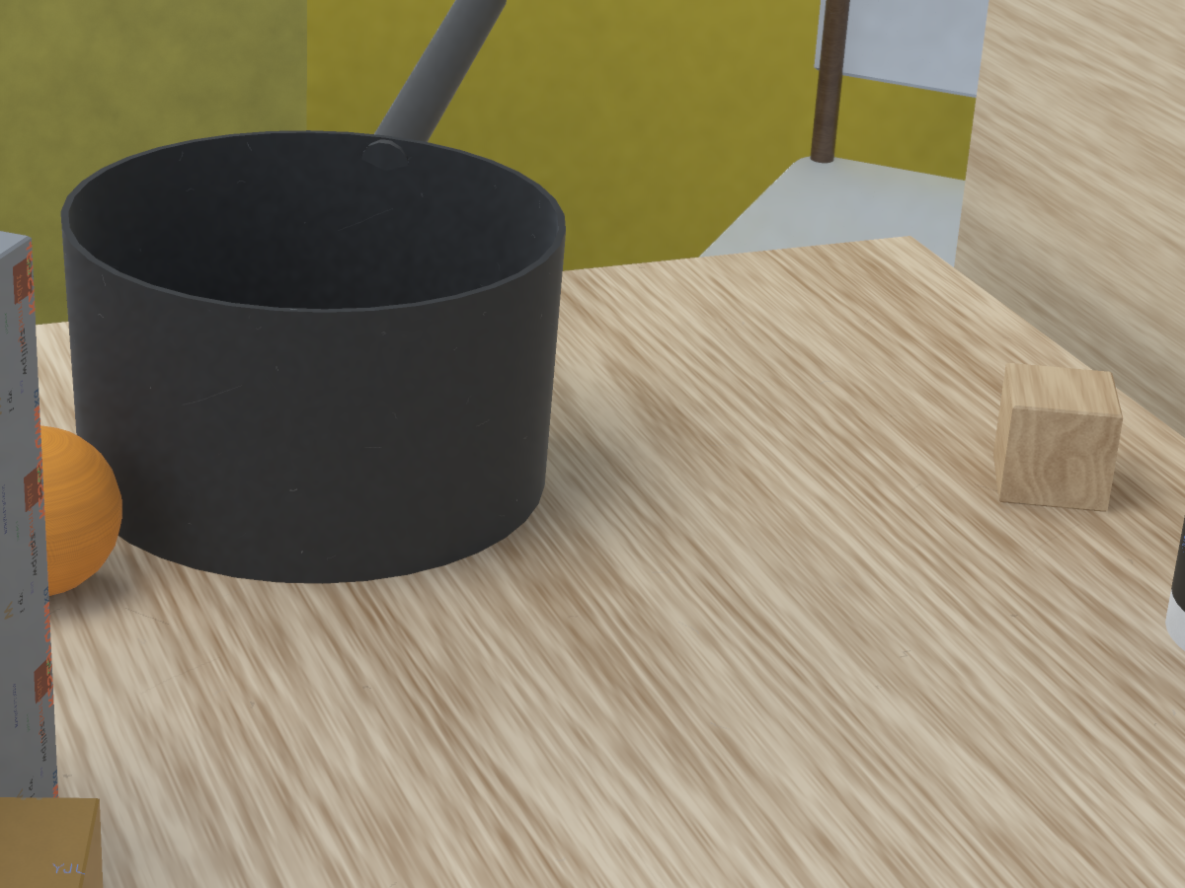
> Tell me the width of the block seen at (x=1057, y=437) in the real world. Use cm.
approx. 5.2 cm
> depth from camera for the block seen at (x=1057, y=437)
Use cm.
approx. 101.9 cm
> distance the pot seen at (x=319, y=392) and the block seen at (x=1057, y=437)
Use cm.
approx. 31.7 cm
